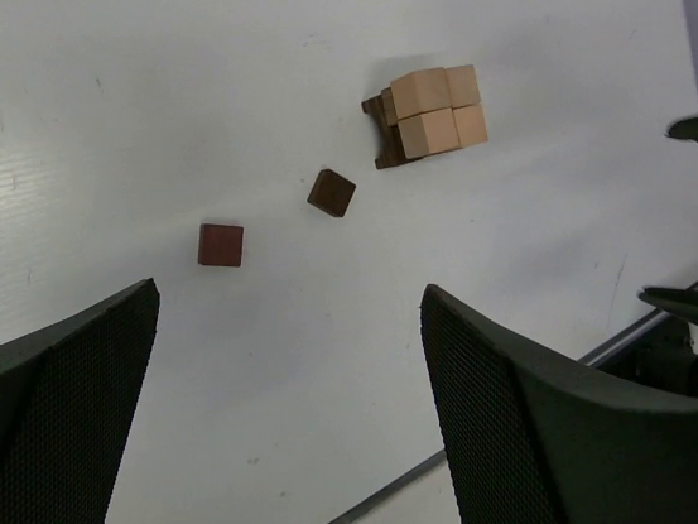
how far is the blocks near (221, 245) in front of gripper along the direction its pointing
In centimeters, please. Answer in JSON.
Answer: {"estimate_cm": 13.7}
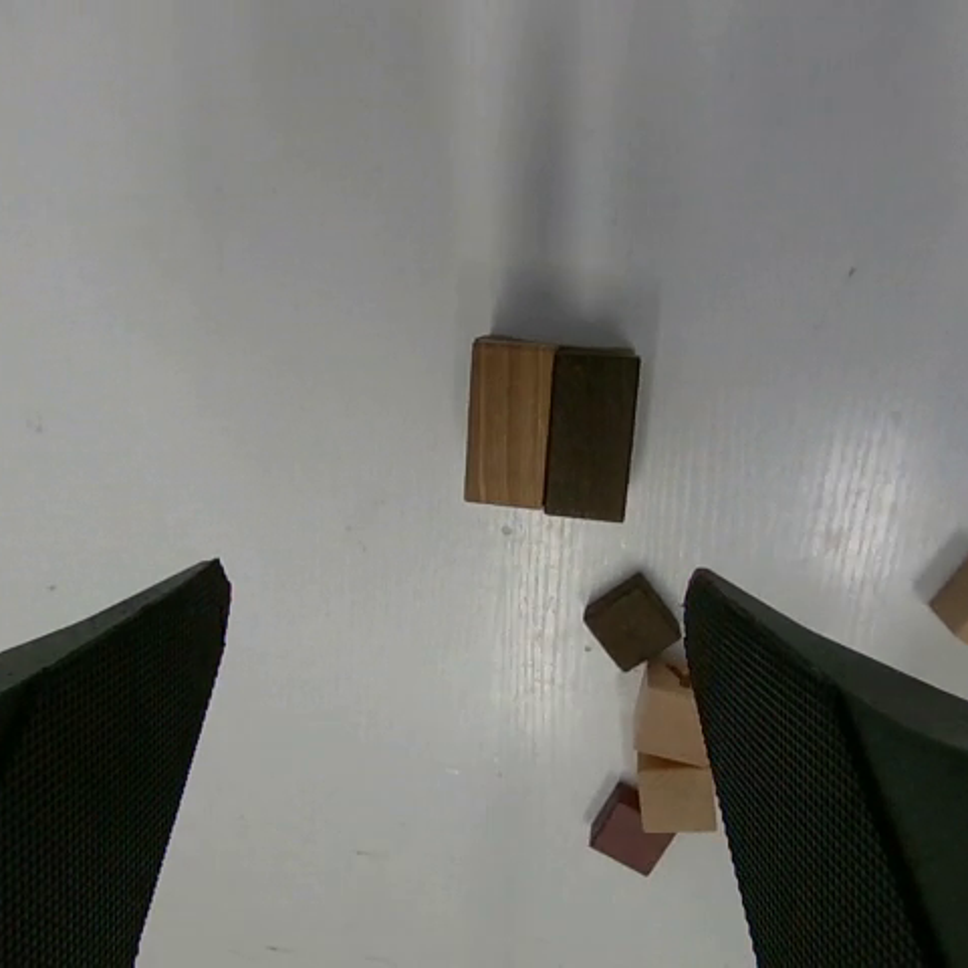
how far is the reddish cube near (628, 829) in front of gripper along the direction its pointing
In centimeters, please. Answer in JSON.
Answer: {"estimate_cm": 2.5}
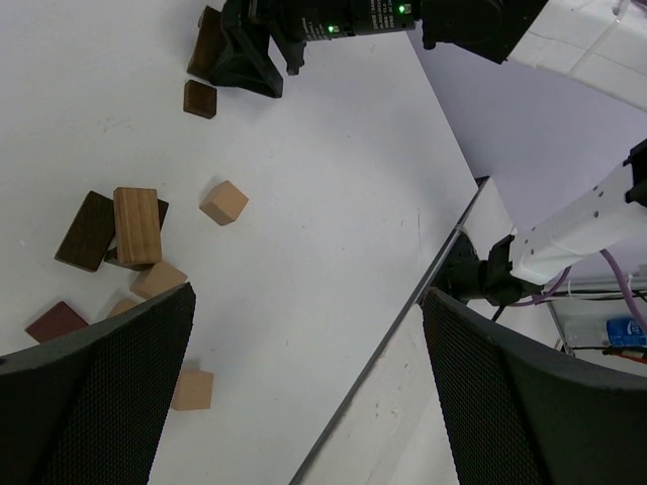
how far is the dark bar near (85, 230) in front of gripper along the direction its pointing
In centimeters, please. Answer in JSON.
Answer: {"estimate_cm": 12.1}
